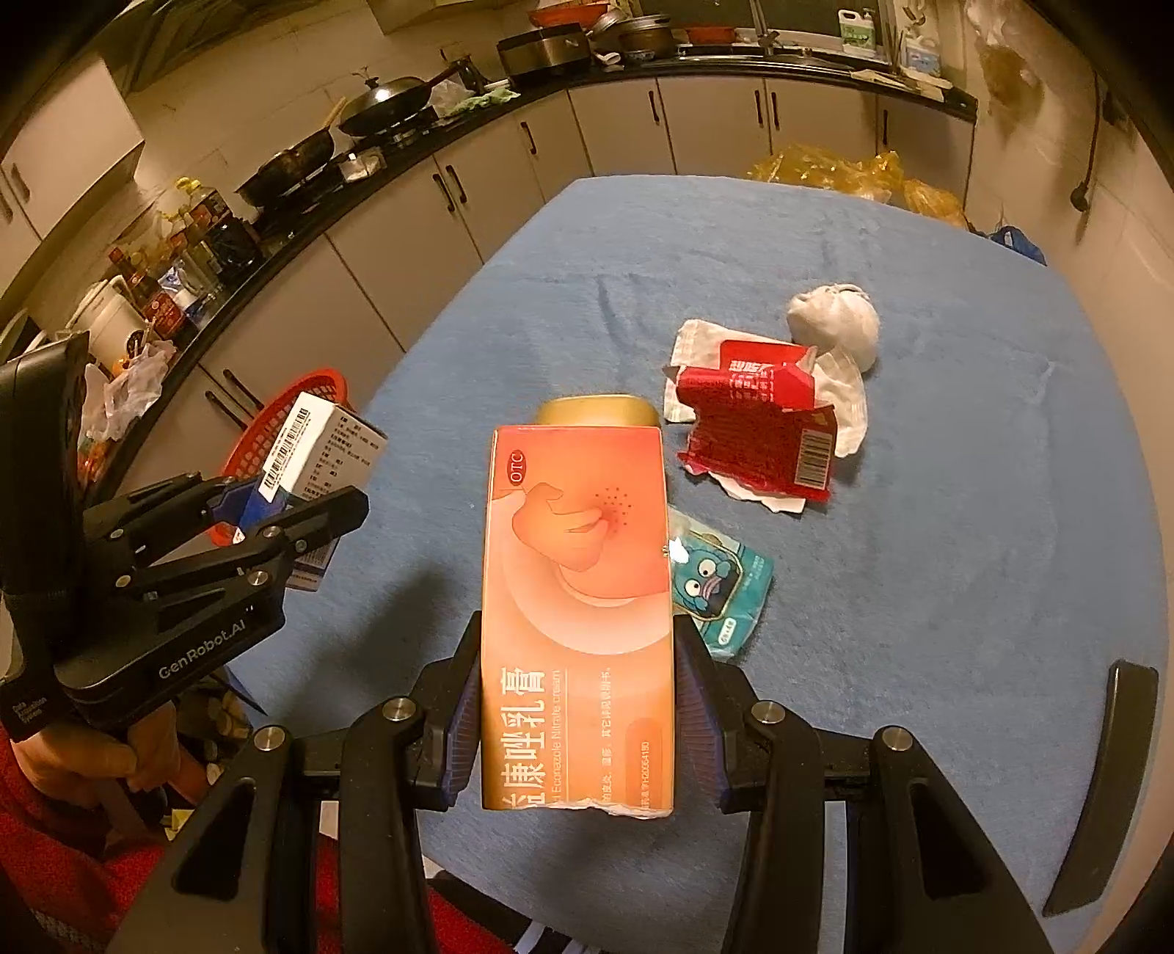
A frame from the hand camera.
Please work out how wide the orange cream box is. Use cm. 4.6
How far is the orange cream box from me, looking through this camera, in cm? 10.4
